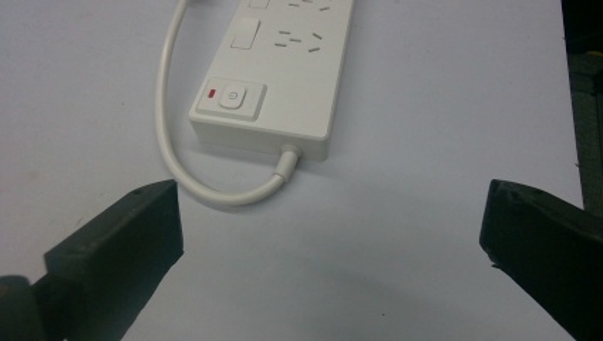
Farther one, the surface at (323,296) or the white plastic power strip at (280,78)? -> The white plastic power strip at (280,78).
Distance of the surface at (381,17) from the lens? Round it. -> About 26 cm.
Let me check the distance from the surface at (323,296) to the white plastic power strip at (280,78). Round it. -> About 13 cm.
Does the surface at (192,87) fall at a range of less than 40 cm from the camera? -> Yes.
